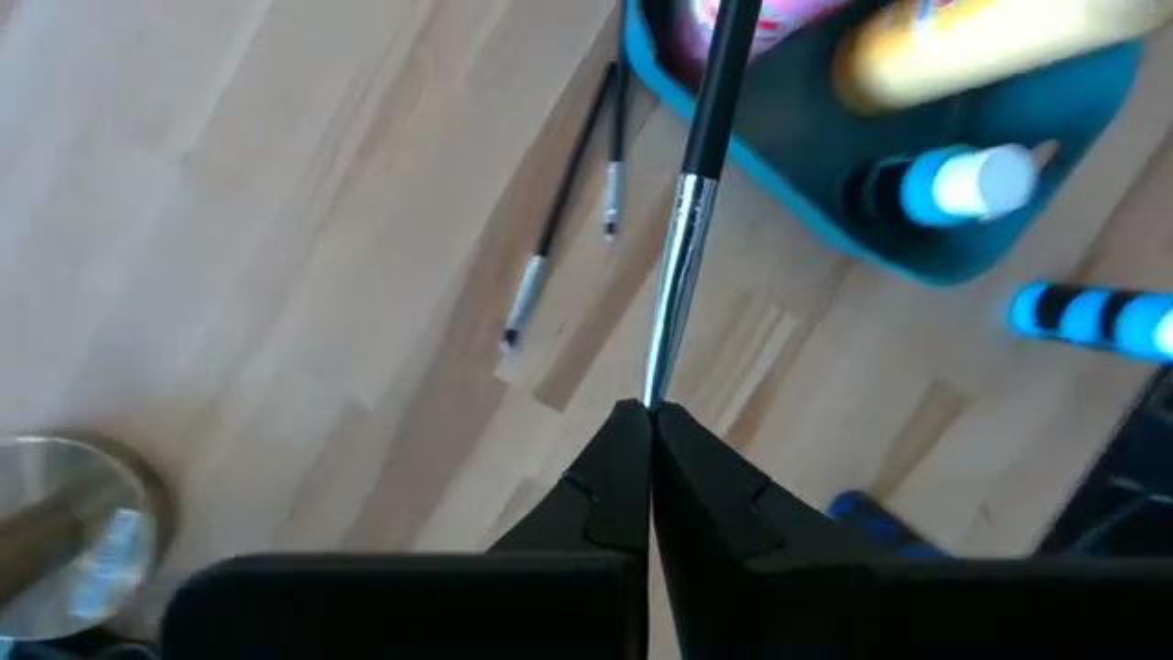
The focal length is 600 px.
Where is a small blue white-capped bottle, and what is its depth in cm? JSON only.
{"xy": [1109, 319], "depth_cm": 29.5}
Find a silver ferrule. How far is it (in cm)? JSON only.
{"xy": [693, 186], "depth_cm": 9.4}
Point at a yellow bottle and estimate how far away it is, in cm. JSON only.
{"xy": [930, 48], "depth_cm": 23.9}
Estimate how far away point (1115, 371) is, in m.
0.371
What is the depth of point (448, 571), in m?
0.034
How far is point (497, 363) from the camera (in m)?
0.316
